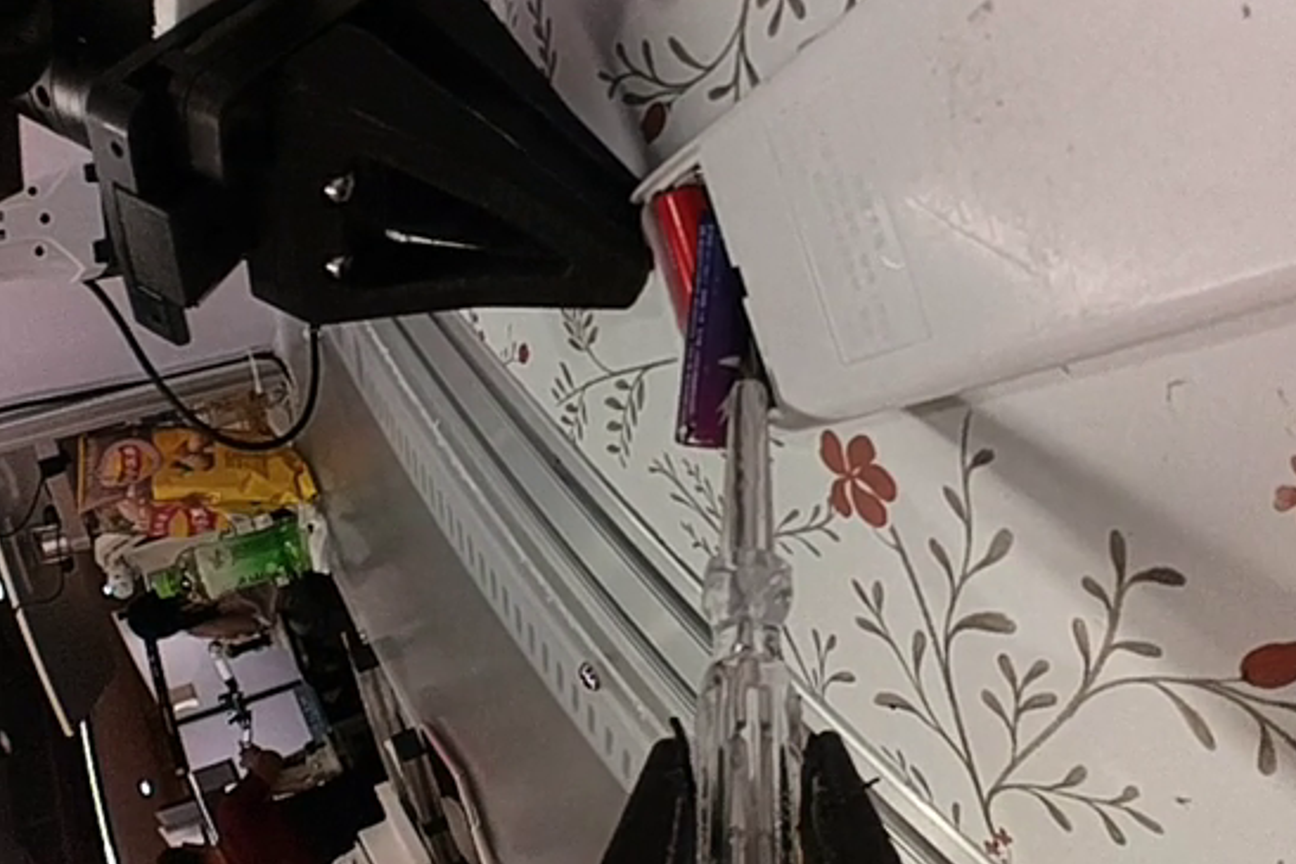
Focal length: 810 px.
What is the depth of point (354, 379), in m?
0.448
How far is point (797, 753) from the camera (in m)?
0.086
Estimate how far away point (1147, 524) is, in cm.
10.1
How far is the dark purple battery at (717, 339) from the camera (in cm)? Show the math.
Physical size ≈ 3.3 cm
Edge pixels: (706, 445), (727, 257)
Size in the image = √((727 − 706)² + (445 − 257)²) = 189 px
Depth = focal length × physical size / size in the image = 810 × 3.3 / 189 = 14.1 cm
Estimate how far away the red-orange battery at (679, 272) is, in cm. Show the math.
Physical size ≈ 2.5 cm
Edge pixels: (679, 188), (679, 323)
Size in the image = 323 − 188 = 135 px
Depth = focal length × physical size / size in the image = 810 × 2.5 / 135 = 15.0 cm
